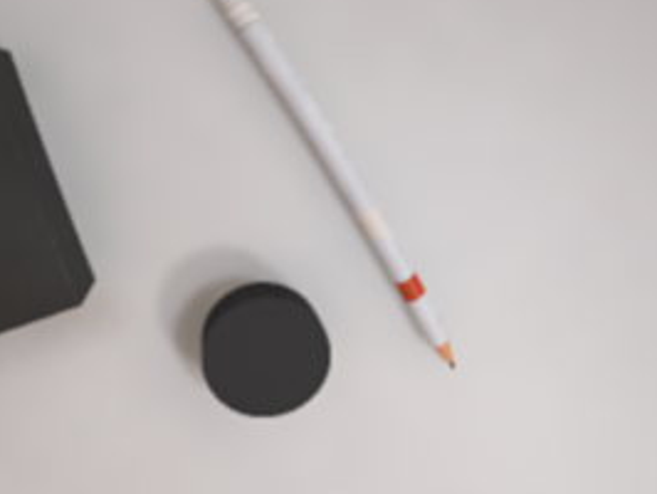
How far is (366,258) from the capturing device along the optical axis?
19.4cm

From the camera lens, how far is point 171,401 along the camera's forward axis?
19.2cm

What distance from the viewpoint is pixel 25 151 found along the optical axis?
0.480 feet

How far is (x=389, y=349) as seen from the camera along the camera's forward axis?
203mm

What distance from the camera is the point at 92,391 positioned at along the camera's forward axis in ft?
0.611

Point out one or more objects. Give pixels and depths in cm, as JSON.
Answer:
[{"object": "cap", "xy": [265, 349], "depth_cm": 17.7}, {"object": "pen", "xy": [334, 161], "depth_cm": 17.7}]

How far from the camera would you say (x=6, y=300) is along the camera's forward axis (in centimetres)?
14.9
